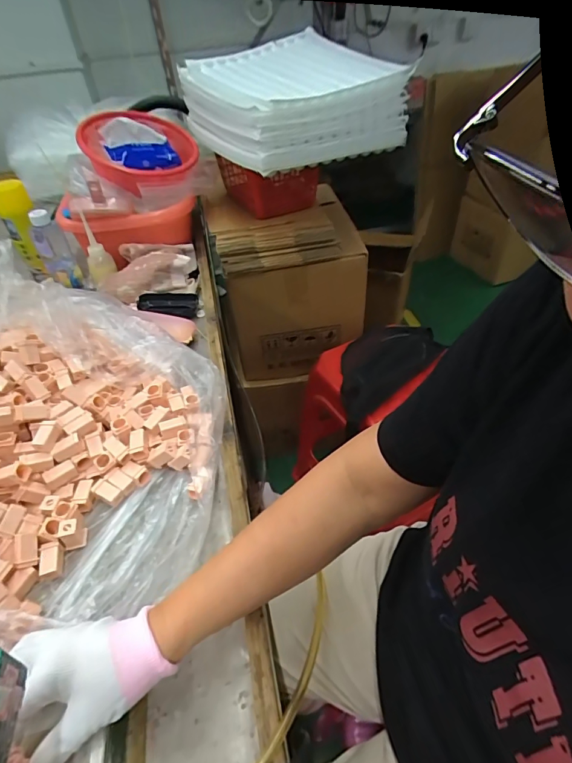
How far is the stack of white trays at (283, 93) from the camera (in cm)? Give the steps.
Endpoints: (186, 119), (415, 70)
Real size ≈ 45.0 cm
Apparent size = √((415 − 186)² + (119 − 70)²) = 234 px
Focal length ≈ 420 px
Depth = focal length × real size / apparent size = 420 × 45.0 / 234 = 80.8 cm
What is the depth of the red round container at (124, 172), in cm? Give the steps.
Endpoints: (79, 148), (198, 148)
Real size ≈ 23.9 cm
Apparent size = 198 − 79 = 119 px
Depth = focal length × real size / apparent size = 420 × 23.9 / 119 = 84.4 cm
